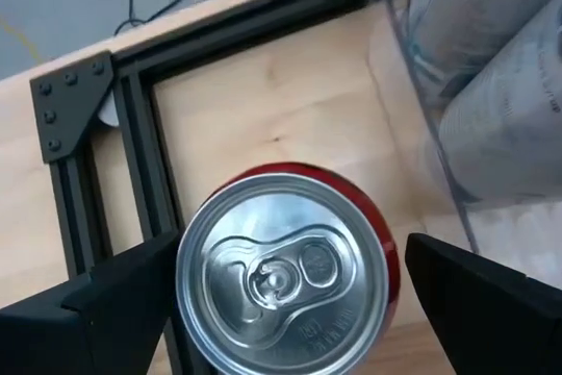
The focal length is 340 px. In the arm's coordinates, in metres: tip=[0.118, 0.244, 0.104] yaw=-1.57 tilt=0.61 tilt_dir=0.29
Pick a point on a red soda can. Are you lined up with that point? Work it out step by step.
Red soda can: pixel (283, 281)
Where the gripper would land if lowered straight down: (296, 249)
Gap right in the picture ≈ -0.001 m
Gap up in the picture ≈ -0.009 m
Picture right, in the arm's axes = (cos(yaw), sin(yaw)) = (cos(-1.57), sin(-1.57)) = (0.001, -1.000)
Picture up, in the arm's axes = (-sin(yaw), cos(yaw)) = (1.000, 0.001)
Move = gap right × picture right + gap up × picture up = -0.001 × (0.001, -1.000) + (-0.009) × (1.000, 0.001) = (-0.009, 0.001) m
Goal = tip + move = (0.118, 0.244) + (-0.009, 0.001) = (0.109, 0.245) m
Distance to move = √((-0.009)² + 0.001²) = 0.009 m
Lined up (within 0.02 m)? 0.009 < 0.02, so yes
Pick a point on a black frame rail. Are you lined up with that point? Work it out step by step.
Black frame rail: pixel (138, 156)
Where the gripper would land if lowered straight down: (296, 249)
Gap right in the picture ≈ -0.107 m
Gap up in the picture ≈ 0.064 m
Picture right, in the arm's axes = (cos(yaw), sin(yaw)) = (cos(-1.57), sin(-1.57)) = (0.001, -1.000)
Picture up, in the arm's axes = (-sin(yaw), cos(yaw)) = (1.000, 0.001)
Move = gap right × picture right + gap up × picture up = -0.107 × (0.001, -1.000) + 0.064 × (1.000, 0.001) = (0.064, 0.107) m
Goal = tip + move = (0.118, 0.244) + (0.064, 0.107) = (0.182, 0.351) m
Distance to move = √(0.064² + 0.107²) = 0.125 m
Lined up (within 0.02 m)? 0.125 ≥ 0.02, so no
